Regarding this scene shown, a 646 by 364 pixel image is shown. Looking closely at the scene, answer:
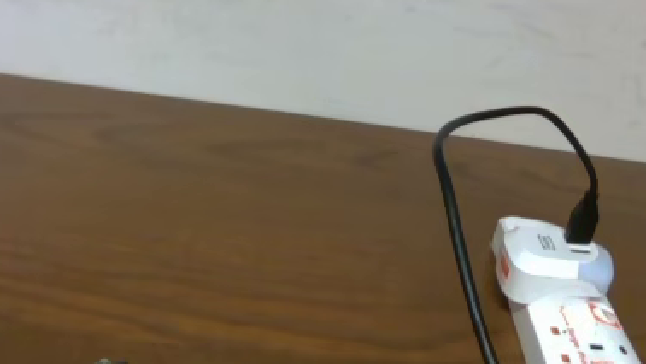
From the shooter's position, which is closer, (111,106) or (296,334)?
(296,334)

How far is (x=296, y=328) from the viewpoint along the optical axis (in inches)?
13.12

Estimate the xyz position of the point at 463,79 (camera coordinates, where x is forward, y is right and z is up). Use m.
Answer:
(0.592, 0.153, 0.111)

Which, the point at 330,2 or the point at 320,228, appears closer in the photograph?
the point at 320,228

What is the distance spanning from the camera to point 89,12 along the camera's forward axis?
608 mm

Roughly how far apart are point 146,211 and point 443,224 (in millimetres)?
229

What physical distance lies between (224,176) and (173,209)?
62 mm

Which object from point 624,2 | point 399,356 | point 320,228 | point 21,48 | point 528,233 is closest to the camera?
point 399,356

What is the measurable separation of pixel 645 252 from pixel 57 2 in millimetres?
615

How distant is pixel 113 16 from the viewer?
1.992ft

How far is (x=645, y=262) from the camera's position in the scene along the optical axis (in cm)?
42.8

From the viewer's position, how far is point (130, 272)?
37.0 cm

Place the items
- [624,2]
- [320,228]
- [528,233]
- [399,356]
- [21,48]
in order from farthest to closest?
[21,48]
[624,2]
[320,228]
[528,233]
[399,356]

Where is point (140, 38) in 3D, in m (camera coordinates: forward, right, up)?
(0.614, -0.187, 0.149)

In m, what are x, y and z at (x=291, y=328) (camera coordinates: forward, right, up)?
(0.333, -0.018, -0.088)

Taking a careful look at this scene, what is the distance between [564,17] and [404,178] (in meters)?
0.242

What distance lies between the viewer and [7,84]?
630 millimetres

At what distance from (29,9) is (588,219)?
1.891 ft

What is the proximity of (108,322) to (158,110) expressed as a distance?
313 millimetres

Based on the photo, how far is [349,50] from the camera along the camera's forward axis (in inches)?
23.34

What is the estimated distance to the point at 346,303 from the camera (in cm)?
35.5

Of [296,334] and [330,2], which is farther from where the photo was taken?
[330,2]

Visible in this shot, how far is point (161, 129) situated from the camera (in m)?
0.562
